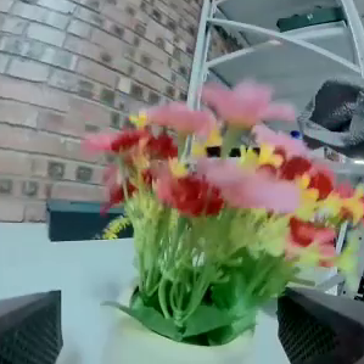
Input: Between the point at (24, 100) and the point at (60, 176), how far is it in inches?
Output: 8.8
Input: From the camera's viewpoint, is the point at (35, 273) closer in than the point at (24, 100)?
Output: yes
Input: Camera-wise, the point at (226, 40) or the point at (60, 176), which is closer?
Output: point at (60, 176)
